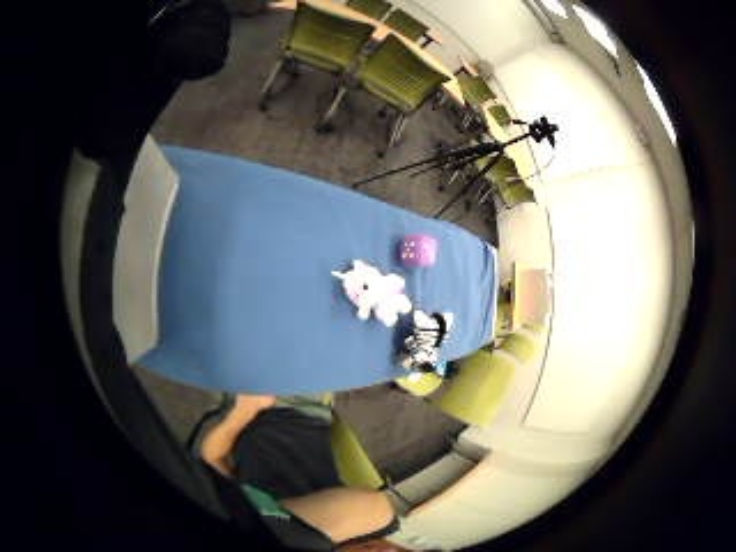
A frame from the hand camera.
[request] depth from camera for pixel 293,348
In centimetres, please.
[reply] It's roughly 28.2 cm from the lens.
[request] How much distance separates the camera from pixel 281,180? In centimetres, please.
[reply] Roughly 28.7 cm from the viewpoint.
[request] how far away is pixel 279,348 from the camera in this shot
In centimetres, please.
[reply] That's 26.8 cm.
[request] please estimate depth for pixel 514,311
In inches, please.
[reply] 36.5 in from the camera.
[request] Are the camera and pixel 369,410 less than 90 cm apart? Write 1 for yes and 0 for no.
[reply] 0
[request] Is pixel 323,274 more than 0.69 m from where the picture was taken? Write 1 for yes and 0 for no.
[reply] 0
